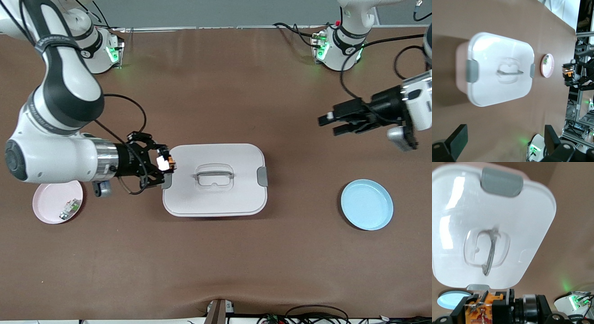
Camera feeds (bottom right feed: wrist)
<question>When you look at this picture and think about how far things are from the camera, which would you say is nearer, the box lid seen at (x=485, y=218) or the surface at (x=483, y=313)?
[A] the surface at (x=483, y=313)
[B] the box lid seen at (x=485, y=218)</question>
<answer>[A] the surface at (x=483, y=313)</answer>
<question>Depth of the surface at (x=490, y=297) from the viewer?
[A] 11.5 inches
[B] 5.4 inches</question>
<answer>[B] 5.4 inches</answer>
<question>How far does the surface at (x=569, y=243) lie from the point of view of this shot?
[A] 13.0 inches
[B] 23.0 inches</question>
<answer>[B] 23.0 inches</answer>
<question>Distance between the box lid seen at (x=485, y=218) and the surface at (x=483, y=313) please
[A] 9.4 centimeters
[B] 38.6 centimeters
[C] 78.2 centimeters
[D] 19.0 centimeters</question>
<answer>[D] 19.0 centimeters</answer>
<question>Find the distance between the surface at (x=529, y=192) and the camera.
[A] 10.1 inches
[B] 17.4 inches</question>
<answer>[A] 10.1 inches</answer>
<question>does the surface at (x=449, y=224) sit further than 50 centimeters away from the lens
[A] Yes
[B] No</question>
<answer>[B] No</answer>
